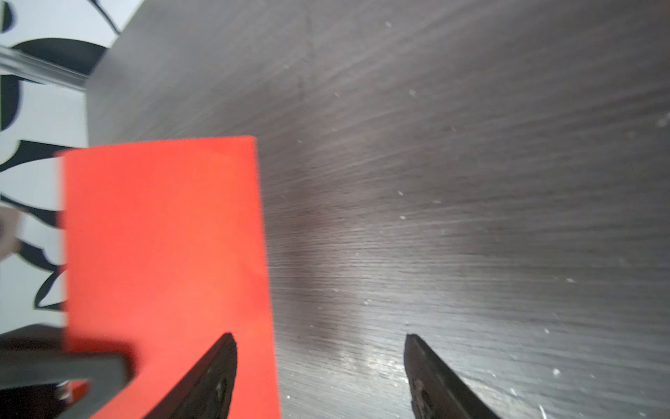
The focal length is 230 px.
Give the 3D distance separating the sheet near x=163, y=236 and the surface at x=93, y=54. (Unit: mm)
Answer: My estimate is 623 millimeters.
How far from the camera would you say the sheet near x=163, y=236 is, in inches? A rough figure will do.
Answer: Close to 5 inches.
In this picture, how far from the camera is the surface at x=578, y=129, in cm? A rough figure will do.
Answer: Depth: 10 centimeters.
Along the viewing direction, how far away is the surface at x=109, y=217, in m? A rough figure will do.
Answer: Depth: 0.13 meters.
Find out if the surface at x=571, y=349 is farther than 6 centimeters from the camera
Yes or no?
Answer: Yes
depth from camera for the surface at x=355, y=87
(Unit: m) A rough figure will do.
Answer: About 0.16 meters from the camera.
